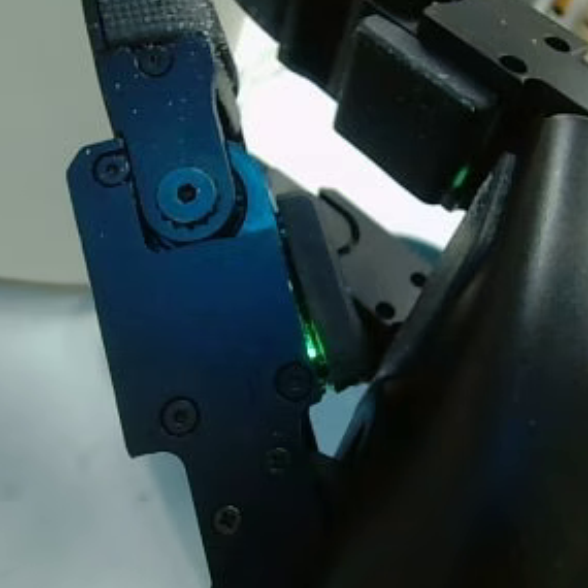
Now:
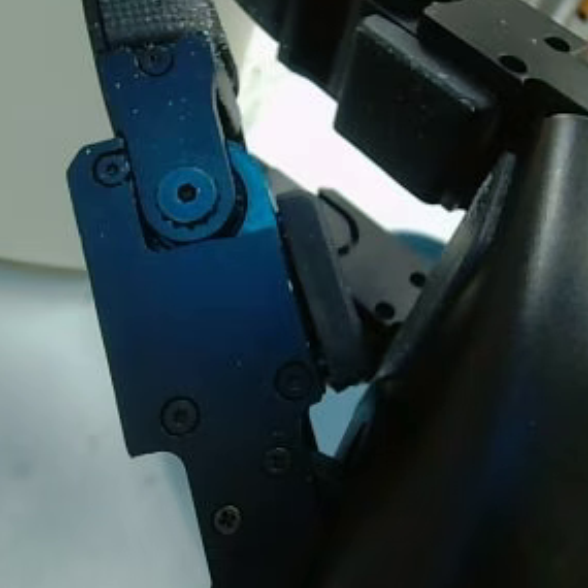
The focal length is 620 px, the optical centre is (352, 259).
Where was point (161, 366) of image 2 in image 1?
on the gripper
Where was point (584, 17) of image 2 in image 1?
[560, 12]
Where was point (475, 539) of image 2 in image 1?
on the gripper
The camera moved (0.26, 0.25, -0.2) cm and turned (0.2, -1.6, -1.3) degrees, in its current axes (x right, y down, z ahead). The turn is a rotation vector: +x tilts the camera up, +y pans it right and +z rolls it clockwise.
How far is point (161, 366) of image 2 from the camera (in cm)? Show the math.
Match in image 1: it moves with the camera, so can't triangulate
Estimated depth ≈ 7.0 cm
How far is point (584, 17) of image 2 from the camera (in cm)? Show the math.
Match in image 1: (560, 12)
Lens distortion: small
Without the rotation = (560, 12) rotated by (-0.2, 1.6, 1.3) degrees = (585, 17)
Shift in x = 585 − 584 = 1 px, too small to triangulate
Estimated depth ≈ 345.2 cm
